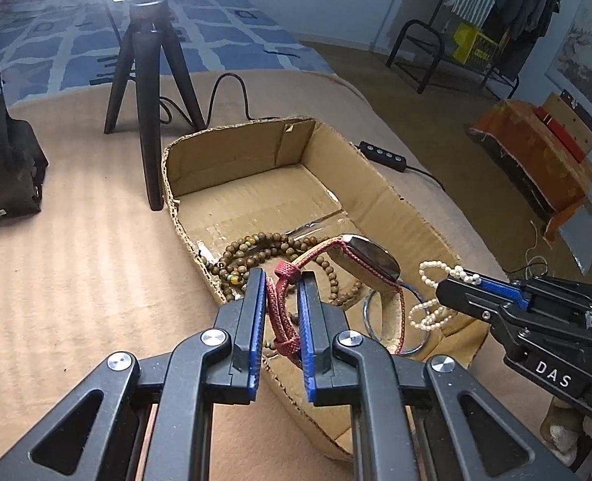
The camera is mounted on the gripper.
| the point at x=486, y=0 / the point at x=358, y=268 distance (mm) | 2189 |
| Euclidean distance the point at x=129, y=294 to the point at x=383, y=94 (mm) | 1487 |
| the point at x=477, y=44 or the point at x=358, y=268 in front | point at x=358, y=268 |
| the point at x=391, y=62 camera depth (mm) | 1619 |
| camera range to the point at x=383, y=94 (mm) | 1347 |
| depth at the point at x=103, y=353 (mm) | 173 |
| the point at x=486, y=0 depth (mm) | 1184 |
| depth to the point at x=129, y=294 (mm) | 204 |
